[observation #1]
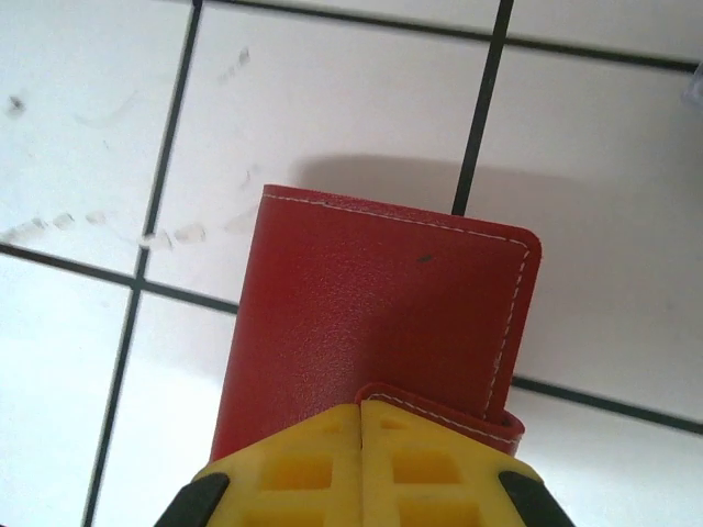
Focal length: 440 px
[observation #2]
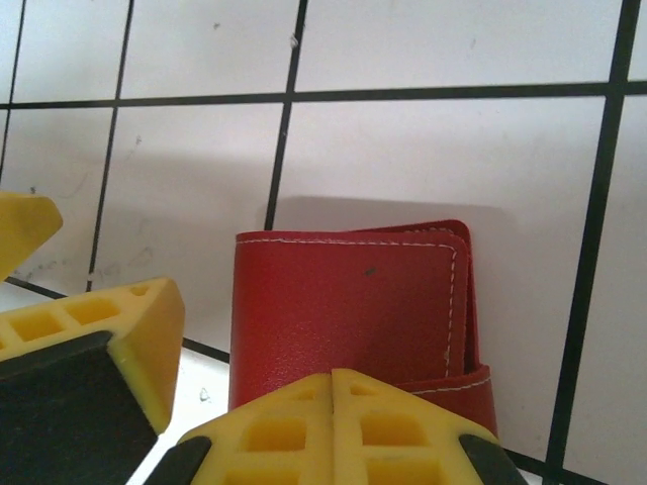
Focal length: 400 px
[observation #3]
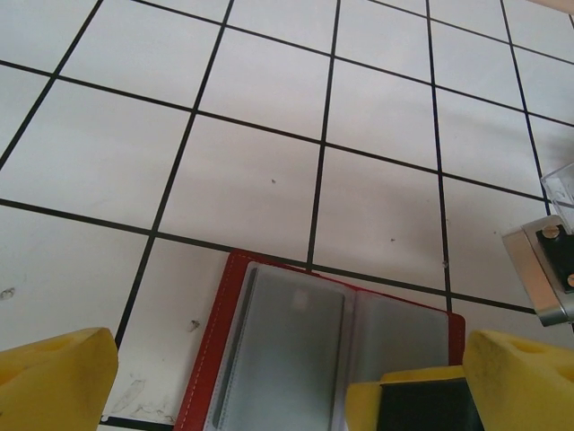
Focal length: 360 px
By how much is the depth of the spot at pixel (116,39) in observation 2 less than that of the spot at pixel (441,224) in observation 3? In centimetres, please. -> 7 centimetres
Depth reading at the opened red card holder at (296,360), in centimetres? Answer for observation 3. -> 20 centimetres
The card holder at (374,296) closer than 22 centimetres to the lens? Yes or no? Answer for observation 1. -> Yes
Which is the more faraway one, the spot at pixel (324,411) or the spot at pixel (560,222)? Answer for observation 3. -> The spot at pixel (324,411)
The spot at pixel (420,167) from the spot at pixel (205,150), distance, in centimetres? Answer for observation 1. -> 7 centimetres
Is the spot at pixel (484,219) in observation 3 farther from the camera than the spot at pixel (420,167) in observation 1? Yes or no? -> Yes
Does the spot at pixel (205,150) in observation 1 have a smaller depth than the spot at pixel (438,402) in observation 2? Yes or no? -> No
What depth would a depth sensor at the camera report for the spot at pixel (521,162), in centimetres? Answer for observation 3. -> 31 centimetres
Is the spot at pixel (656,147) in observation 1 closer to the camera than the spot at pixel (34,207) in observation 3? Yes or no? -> Yes
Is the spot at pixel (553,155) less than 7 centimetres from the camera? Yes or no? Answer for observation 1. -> No
